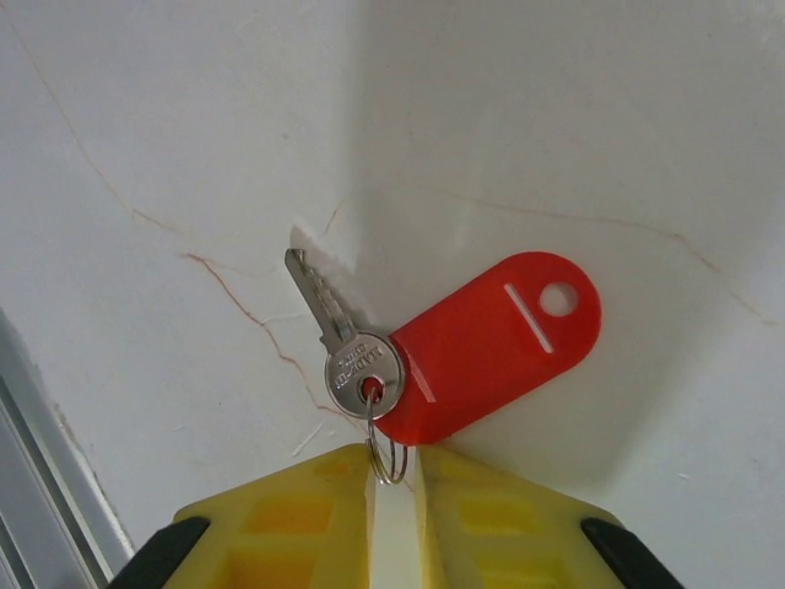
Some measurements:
Operator: If the red tag at (491, 350) should be pushed toward the metal key at (353, 363), do the fingers go on its right or left side in the camera image?
Robot: right
Operator: If you're looking at the red tag at (491, 350) in the image and want to look at the metal key at (353, 363) next, which way do you shift your gaze, left or right?
Robot: left
